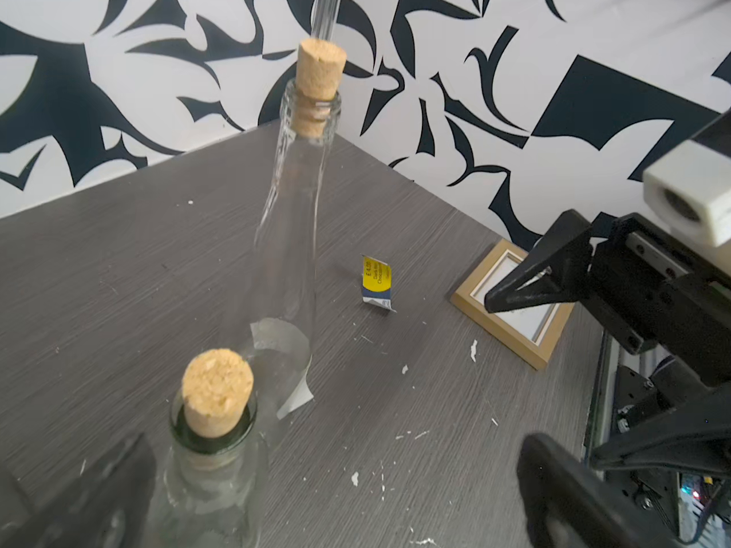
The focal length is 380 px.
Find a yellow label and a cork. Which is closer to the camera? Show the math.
Yellow label: pixel (377, 271), depth ~ 55.0 cm
Cork: pixel (217, 383), depth ~ 12.2 cm
Compare the depths: 12.2 < 55.0
Answer: cork
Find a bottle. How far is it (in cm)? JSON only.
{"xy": [221, 493], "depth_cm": 14.5}
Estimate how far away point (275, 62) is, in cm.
79.4
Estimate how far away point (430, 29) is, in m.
0.72
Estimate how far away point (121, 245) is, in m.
0.51
